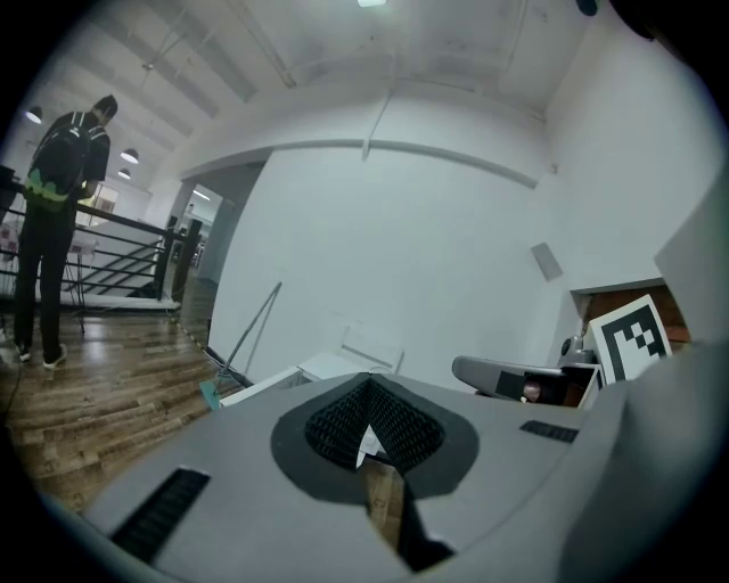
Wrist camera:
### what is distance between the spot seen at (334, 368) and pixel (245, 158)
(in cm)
233.4 cm

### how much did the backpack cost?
can't tell from a photo

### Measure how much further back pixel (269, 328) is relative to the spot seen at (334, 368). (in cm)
34.5 cm

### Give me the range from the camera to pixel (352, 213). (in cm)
103.1 cm

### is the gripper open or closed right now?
can't tell for sure

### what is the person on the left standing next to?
the person is standing next to a dark railing.

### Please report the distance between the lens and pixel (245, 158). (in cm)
142.9 cm

